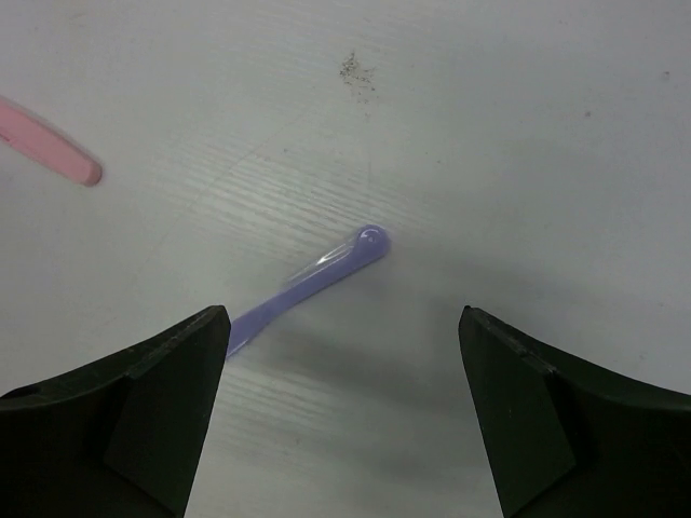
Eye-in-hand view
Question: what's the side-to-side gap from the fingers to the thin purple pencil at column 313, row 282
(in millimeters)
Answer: left by 13

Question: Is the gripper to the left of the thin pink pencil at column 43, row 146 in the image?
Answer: no

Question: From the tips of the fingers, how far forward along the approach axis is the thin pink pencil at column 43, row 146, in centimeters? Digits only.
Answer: 8.4

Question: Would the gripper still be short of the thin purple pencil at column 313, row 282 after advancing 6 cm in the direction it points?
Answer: no

